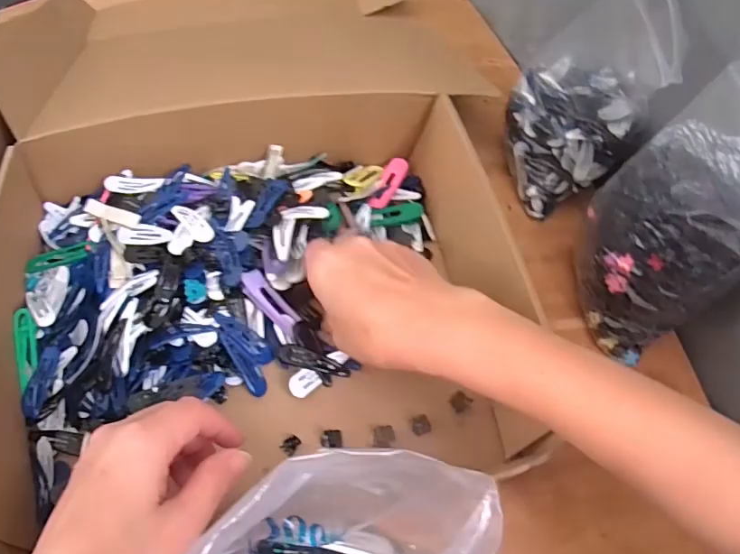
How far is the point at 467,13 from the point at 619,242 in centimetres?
44.3

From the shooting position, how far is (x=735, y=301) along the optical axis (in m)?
0.357

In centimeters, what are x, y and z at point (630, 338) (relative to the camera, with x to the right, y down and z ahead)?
(19.2, 4.2, 37.9)

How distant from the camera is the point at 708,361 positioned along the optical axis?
1.282ft

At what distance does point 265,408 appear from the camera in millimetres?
331

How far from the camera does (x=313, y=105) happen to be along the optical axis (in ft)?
1.419

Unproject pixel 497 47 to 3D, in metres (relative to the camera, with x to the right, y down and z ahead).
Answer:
(0.139, -0.277, 0.612)

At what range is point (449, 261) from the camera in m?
0.404

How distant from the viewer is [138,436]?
21.7cm

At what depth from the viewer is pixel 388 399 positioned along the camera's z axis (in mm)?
345

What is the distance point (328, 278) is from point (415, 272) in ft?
0.155

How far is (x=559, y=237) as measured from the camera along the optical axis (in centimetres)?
44.4

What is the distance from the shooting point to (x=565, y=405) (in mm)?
226

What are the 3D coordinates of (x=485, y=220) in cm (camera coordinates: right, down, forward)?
(7.2, -3.6, 34.6)

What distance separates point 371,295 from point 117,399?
0.170m
